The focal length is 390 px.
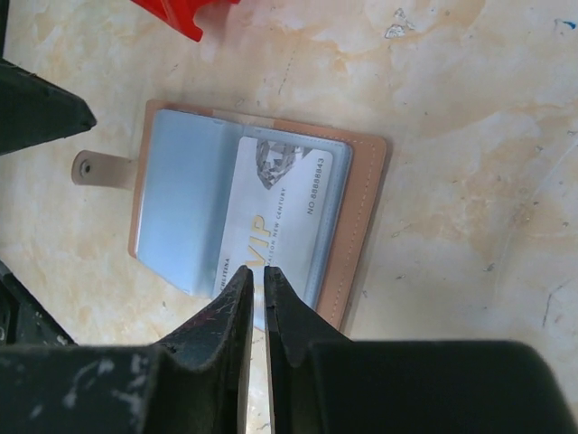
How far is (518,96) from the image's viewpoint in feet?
0.456

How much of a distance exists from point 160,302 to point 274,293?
16.5 cm

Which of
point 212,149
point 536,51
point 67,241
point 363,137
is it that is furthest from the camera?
point 67,241

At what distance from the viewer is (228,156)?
20.1 cm

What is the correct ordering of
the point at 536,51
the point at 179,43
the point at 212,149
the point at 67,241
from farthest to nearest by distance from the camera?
the point at 67,241 > the point at 179,43 > the point at 212,149 > the point at 536,51

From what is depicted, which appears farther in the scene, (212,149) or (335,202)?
(212,149)

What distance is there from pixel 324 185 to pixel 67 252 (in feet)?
0.837

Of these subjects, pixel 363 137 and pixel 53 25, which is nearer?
pixel 363 137

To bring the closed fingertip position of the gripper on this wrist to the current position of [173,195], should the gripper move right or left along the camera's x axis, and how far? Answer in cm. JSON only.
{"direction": "left", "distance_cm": 5.6}

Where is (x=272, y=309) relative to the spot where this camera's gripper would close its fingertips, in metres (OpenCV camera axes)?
(0.007, 0.002, -0.049)

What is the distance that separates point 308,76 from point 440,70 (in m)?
0.060

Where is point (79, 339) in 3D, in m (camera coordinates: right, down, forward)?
(-0.172, 0.101, 0.311)

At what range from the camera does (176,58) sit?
0.778ft

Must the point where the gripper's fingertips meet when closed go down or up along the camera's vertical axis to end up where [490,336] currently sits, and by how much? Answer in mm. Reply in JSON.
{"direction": "down", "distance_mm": 22}

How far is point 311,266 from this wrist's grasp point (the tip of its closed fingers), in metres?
0.035

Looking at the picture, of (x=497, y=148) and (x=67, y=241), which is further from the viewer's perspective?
(x=67, y=241)

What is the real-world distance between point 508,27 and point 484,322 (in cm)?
10.6

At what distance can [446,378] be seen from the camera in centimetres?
3.3

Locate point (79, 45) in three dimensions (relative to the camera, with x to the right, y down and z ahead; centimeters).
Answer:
(-16.5, -13.5, 29.9)

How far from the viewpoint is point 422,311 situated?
15.9 centimetres

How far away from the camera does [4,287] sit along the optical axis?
38.7 cm

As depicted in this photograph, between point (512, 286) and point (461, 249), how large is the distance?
0.82 inches

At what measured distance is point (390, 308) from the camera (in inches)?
6.52

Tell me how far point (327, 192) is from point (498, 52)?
0.265 feet

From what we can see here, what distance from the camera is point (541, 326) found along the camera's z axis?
0.137 m

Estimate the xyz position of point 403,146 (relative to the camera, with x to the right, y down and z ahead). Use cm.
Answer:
(4.6, -2.9, 16.2)

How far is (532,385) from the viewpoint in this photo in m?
0.033
